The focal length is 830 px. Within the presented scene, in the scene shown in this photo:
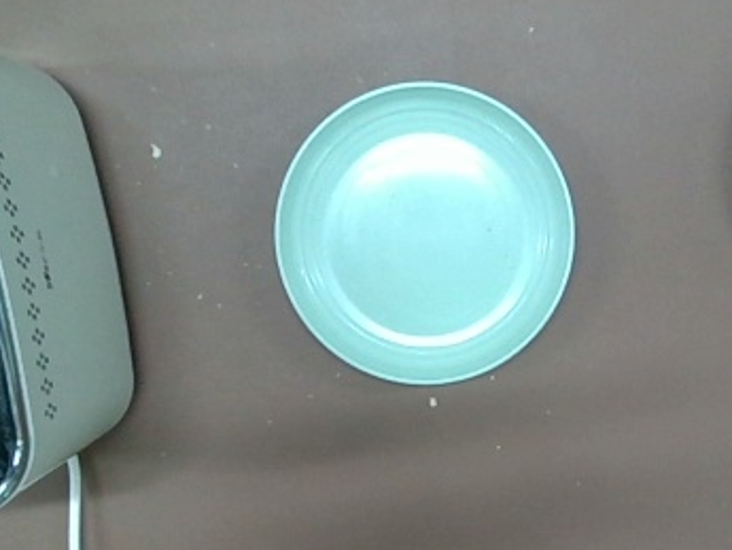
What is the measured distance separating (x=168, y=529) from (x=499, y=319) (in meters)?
0.286

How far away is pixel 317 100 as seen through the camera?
57.6cm

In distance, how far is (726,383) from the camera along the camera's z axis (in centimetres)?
57.1

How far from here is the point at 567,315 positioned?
57.6cm

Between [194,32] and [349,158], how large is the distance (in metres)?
0.130

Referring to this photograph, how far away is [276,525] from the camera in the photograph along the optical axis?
23.57 inches

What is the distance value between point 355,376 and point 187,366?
0.387 ft

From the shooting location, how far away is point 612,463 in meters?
0.581

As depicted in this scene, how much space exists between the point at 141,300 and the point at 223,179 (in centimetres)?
10.2

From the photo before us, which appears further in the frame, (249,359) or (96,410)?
(249,359)

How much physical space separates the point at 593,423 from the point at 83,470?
1.212 feet

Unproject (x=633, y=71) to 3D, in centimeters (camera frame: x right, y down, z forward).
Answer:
(18.3, -13.9, 56.1)

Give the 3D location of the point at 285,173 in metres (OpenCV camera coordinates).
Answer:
(-0.054, -0.068, 0.580)

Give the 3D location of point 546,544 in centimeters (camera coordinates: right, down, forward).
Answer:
(13.4, 20.1, 58.8)

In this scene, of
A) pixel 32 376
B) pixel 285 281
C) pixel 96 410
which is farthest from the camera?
pixel 285 281

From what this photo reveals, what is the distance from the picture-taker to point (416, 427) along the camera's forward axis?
23.13 inches

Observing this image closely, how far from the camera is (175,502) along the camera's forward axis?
601 millimetres

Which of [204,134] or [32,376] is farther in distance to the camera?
[204,134]

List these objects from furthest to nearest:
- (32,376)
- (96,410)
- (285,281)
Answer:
1. (285,281)
2. (96,410)
3. (32,376)

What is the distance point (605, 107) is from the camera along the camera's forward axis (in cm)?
56.4

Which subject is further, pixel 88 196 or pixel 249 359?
pixel 249 359

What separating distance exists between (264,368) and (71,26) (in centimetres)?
25.7

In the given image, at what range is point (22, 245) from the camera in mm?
444
